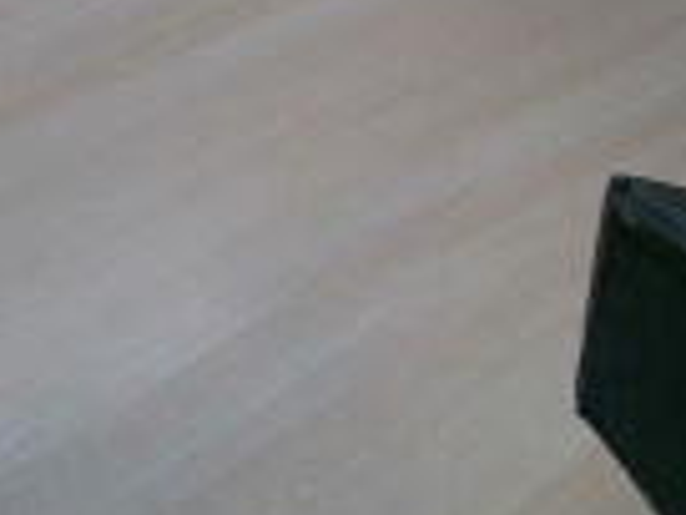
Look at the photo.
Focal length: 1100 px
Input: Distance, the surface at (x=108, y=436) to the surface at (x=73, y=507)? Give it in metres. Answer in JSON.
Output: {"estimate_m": 0.01}
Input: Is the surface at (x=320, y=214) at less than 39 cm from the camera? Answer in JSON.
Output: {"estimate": true}
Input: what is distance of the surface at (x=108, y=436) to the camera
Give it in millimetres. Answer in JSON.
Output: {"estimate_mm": 138}
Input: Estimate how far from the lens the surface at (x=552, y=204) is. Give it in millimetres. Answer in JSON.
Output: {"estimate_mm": 181}
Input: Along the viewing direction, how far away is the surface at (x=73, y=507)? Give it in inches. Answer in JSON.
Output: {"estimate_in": 5}
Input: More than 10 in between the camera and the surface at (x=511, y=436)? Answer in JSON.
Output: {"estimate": false}
